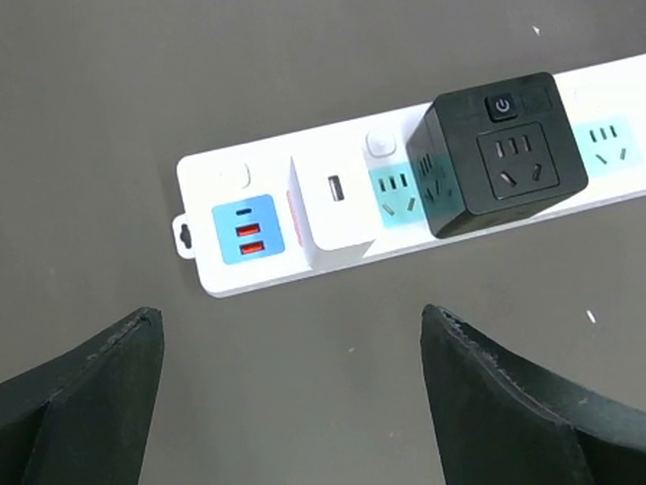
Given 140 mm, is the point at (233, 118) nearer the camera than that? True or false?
false
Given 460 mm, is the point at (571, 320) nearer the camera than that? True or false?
true
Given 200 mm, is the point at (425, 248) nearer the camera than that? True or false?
false
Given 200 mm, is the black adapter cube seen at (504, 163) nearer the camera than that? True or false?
false
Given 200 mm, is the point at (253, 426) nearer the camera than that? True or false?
false
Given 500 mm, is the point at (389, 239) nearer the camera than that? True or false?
true
